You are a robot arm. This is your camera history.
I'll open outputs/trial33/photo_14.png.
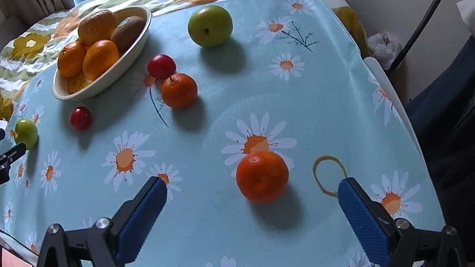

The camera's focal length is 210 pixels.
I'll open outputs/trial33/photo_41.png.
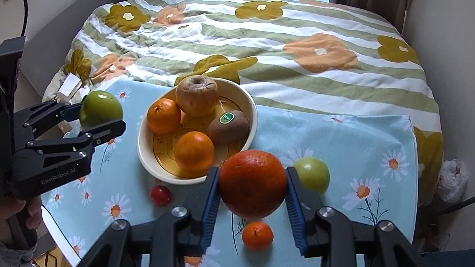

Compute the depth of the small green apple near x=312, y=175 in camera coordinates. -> approximately 226 millimeters
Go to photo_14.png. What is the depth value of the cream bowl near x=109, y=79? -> approximately 205 millimeters
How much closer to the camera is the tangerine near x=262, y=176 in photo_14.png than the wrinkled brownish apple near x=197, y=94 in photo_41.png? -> 163 millimeters
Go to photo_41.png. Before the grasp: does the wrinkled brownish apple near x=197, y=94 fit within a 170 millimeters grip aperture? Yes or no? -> yes
